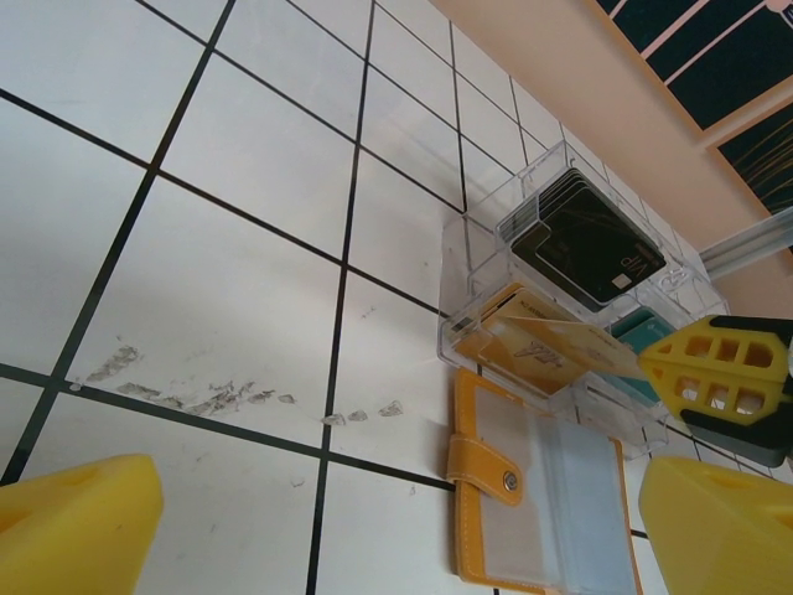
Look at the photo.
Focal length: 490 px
**What is the Euclidean distance from the gripper fingertips to the gold card near (559,346)?**
The distance from the fingertips to the gold card near (559,346) is 211 mm.

